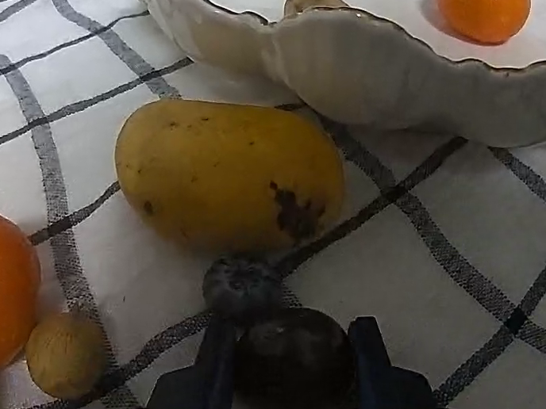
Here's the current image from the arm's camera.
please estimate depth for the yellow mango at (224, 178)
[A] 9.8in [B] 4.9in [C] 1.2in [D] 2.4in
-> B
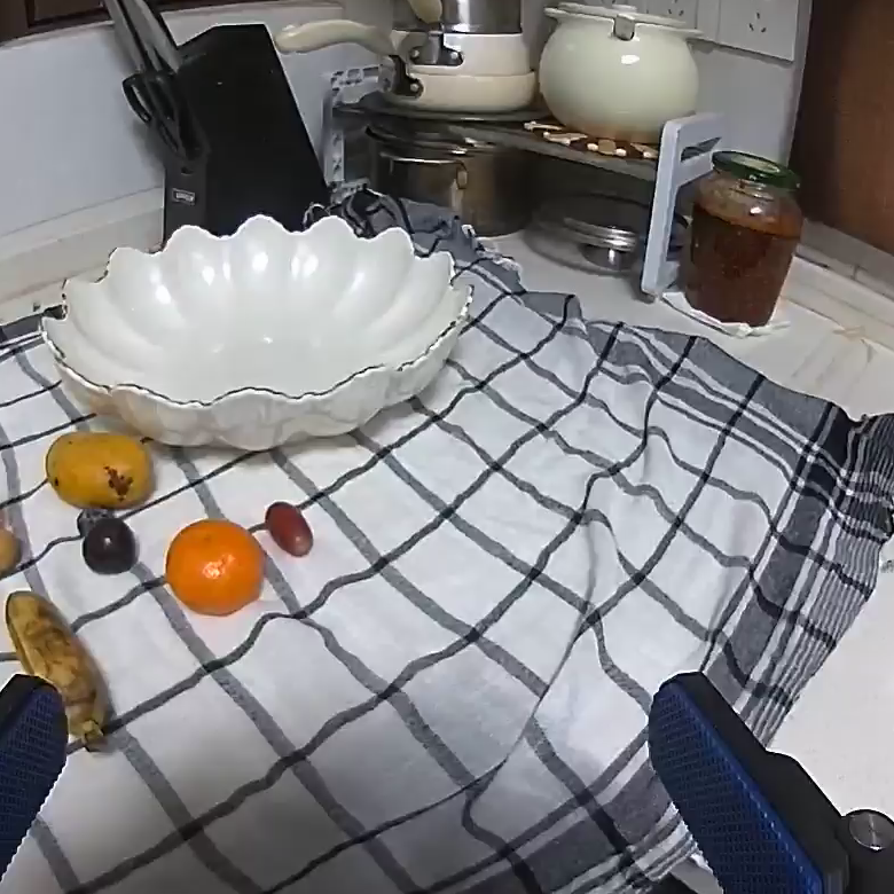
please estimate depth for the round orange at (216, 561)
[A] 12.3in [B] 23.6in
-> A
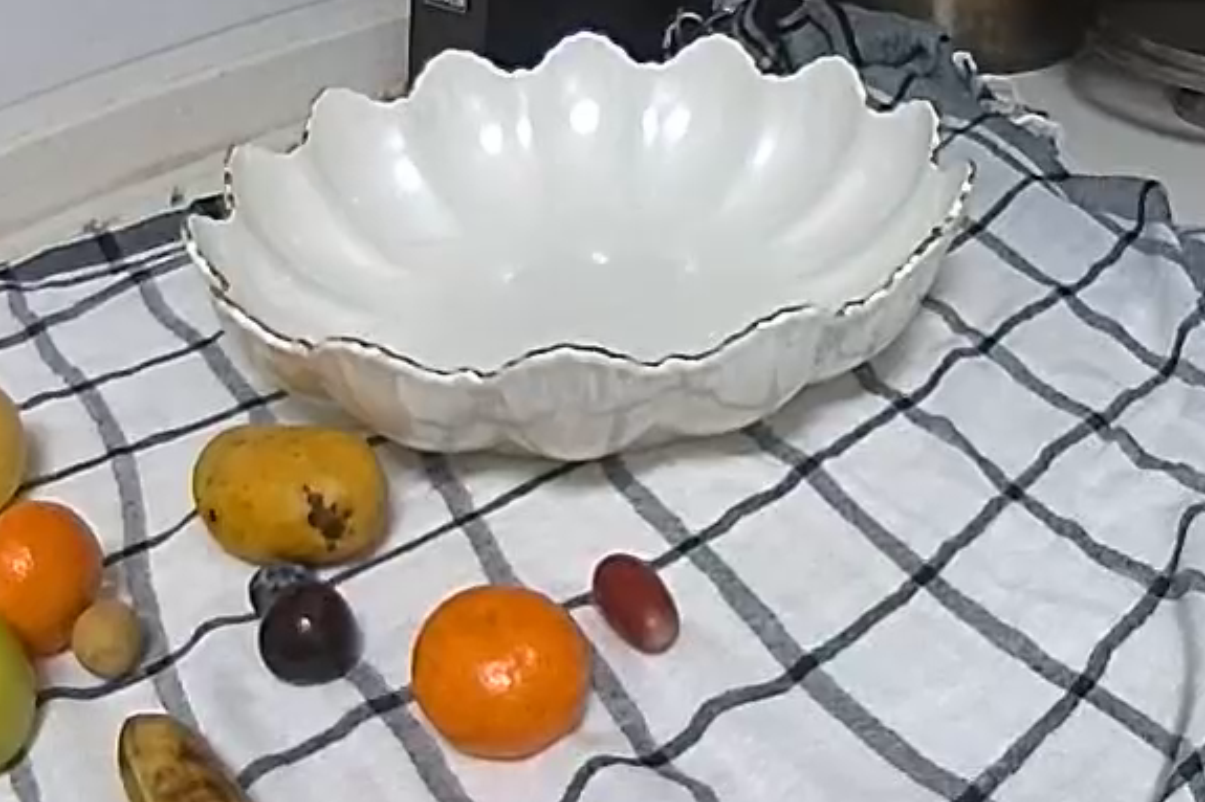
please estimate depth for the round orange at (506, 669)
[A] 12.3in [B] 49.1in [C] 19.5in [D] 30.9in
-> A
